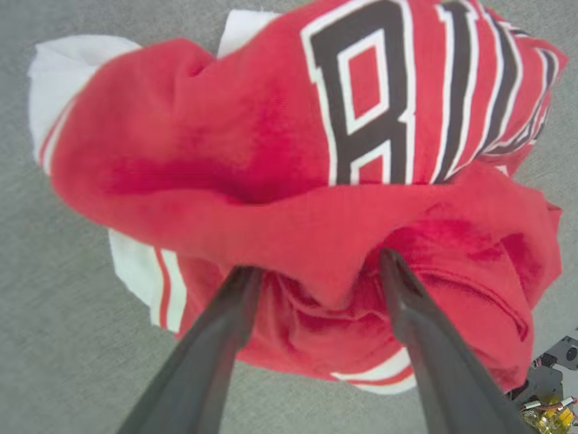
The z-distance from the camera to the spot at pixel column 31, row 46 is 14.0 cm.
Measured from the camera, the spot at pixel column 146, row 345 is 15.5 cm away.
From the camera, the spot at pixel column 244, row 36 is more distant than the spot at pixel column 513, row 356 by 3.5 cm.
In this image, the depth of the spot at pixel column 74, row 398 is roughly 15.7 cm.
In this image, the depth of the spot at pixel column 43, row 324 is roughly 15.0 cm.
